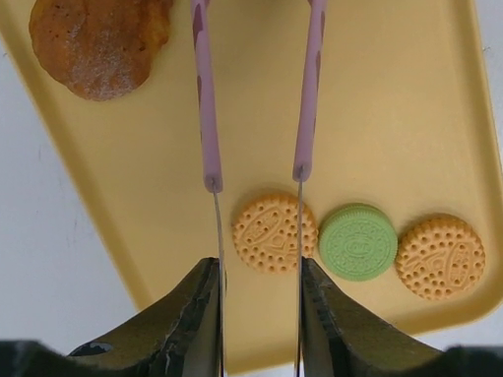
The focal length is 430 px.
Which way must the yellow tray at (407, 147) move to be centred horizontally in the photo, right or left? Format: JSON
=> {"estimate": "left"}
What 3D move in camera directions (left/right, up/down, forward/back) takes the yellow tray at (407, 147) to the position of the green macaron at (357, 237)? Use m. Positive means right and up and forward. Format: JSON
=> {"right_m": -0.024, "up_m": -0.049, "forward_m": 0.013}
